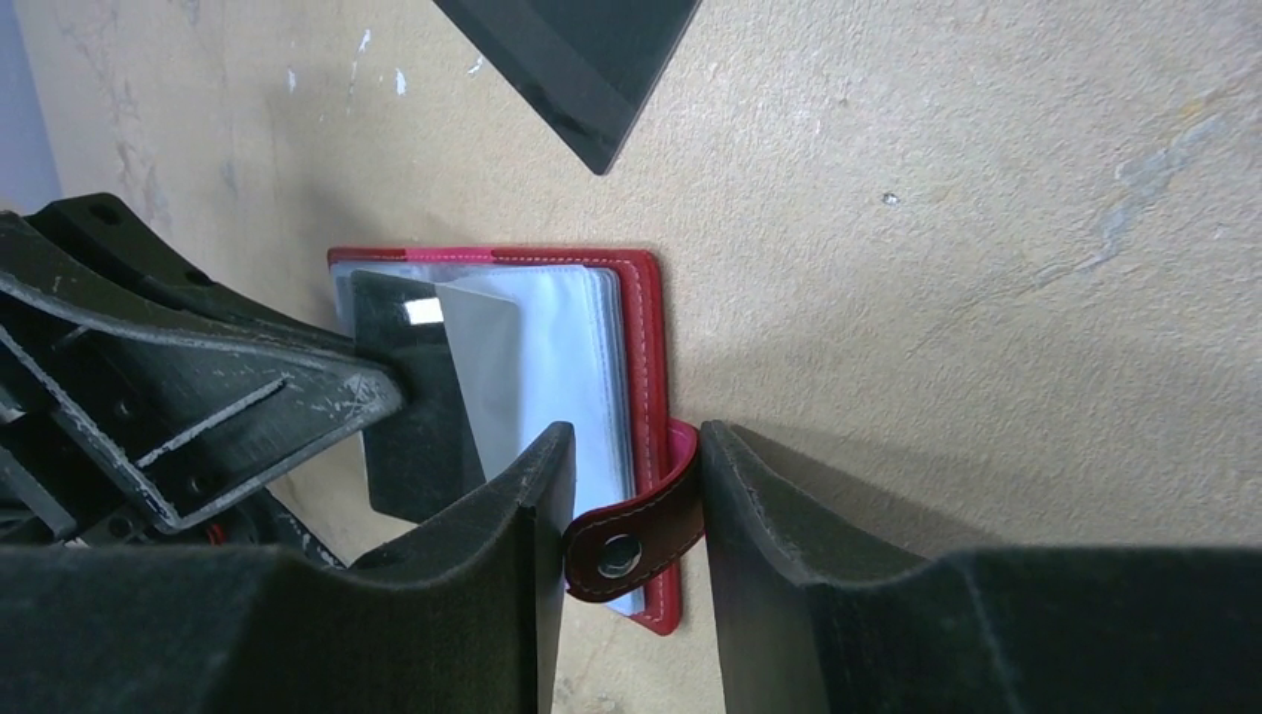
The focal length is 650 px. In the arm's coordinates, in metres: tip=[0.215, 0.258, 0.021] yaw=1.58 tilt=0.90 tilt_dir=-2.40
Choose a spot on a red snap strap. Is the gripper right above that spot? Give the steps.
Red snap strap: pixel (622, 548)
Going straight down, the gripper lands at: (656, 424)
Gap right in the picture ≈ 0.015 m (measured in the arm's xy plane; from this camera angle, the point appears left of the landing spot)
Gap up in the picture ≈ -0.013 m
Picture right, in the arm's axes = (cos(yaw), sin(yaw)) = (cos(1.58), sin(1.58)) = (-0.009, 1.000)
Picture up, in the arm's axes = (-sin(yaw), cos(yaw)) = (-1.000, -0.009)
Move = gap right × picture right + gap up × picture up = 0.015 × (-0.009, 1.000) + (-0.013) × (-1.000, -0.009) = (0.013, 0.015) m
Goal = tip + move = (0.215, 0.258) + (0.013, 0.015) = (0.228, 0.273) m
Length of the move = √(0.013² + 0.015²) = 0.01985 m
Lined up (within 0.02 m)? 0.01985 < 0.02, so yes
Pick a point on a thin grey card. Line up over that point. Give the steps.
Thin grey card: pixel (482, 359)
Going straight down, the gripper lands at: (656, 424)
Gap right in the picture ≈ -0.057 m
Gap up in the picture ≈ 0.009 m
Picture right, in the arm's axes = (cos(yaw), sin(yaw)) = (cos(1.58), sin(1.58)) = (-0.009, 1.000)
Picture up, in the arm's axes = (-sin(yaw), cos(yaw)) = (-1.000, -0.009)
Move = gap right × picture right + gap up × picture up = -0.057 × (-0.009, 1.000) + 0.009 × (-1.000, -0.009) = (-0.008, -0.057) m
Goal = tip + move = (0.215, 0.258) + (-0.008, -0.057) = (0.207, 0.201) m
Length of the move = √((-0.008)² + (-0.057)²) = 0.058 m
Lined up before the move (within 0.02 m)? 0.058 ≥ 0.02, so no
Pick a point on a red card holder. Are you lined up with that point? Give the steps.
Red card holder: pixel (567, 359)
Going straight down, the gripper lands at: (656, 424)
Gap right in the picture ≈ -0.025 m
Gap up in the picture ≈ 0.013 m
Picture right, in the arm's axes = (cos(yaw), sin(yaw)) = (cos(1.58), sin(1.58)) = (-0.009, 1.000)
Picture up, in the arm's axes = (-sin(yaw), cos(yaw)) = (-1.000, -0.009)
Move = gap right × picture right + gap up × picture up = -0.025 × (-0.009, 1.000) + 0.013 × (-1.000, -0.009) = (-0.013, -0.025) m
Goal = tip + move = (0.215, 0.258) + (-0.013, -0.025) = (0.202, 0.233) m
Length of the move = √((-0.013)² + (-0.025)²) = 0.028 m
Lined up (within 0.02 m)? 0.028 ≥ 0.02, so no
